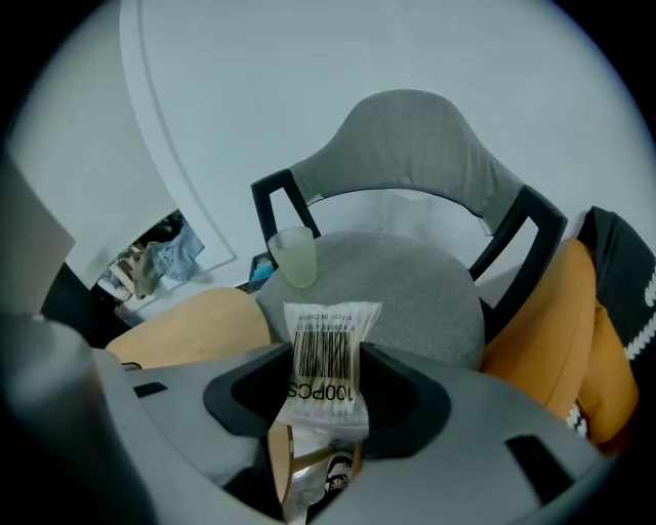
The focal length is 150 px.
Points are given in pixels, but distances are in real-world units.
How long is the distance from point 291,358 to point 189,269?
0.856 m

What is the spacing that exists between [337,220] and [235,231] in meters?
0.522

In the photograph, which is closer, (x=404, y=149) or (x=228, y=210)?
(x=404, y=149)

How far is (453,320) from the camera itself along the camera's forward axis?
196 millimetres

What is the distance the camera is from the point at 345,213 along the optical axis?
0.803 meters

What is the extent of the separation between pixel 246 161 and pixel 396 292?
69.7 centimetres

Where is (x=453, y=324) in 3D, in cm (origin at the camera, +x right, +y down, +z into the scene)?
(18.8, 9.2, 19.2)

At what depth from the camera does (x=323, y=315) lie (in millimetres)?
101

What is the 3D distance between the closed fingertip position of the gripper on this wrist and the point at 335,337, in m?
0.016

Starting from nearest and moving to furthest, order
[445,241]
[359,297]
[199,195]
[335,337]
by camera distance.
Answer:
[335,337] → [359,297] → [199,195] → [445,241]

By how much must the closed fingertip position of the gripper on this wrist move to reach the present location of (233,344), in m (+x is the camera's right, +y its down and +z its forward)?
(-0.162, 0.085, 0.120)

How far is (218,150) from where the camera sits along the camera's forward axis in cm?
44.4

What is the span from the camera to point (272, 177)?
0.309 meters

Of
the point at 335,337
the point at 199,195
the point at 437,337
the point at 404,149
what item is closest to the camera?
the point at 335,337

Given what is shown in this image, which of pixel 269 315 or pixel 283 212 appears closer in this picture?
pixel 269 315

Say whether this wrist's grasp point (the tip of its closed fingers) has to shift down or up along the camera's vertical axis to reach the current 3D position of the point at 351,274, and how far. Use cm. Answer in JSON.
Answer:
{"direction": "up", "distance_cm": 3.3}

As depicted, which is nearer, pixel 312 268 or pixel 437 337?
pixel 437 337

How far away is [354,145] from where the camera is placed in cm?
35.5

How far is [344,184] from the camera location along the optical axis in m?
0.415

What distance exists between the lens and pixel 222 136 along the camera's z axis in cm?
42.0

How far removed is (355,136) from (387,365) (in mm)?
481

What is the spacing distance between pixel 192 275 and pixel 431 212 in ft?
4.073

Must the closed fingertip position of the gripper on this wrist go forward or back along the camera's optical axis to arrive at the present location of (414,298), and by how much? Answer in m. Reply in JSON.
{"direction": "forward", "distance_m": 0.132}

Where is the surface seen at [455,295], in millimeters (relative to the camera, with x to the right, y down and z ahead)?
(219, 55, 226)

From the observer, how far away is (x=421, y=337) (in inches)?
7.51

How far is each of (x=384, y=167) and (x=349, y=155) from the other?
10.5 cm

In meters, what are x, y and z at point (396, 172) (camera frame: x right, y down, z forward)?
(0.182, -0.255, 0.376)
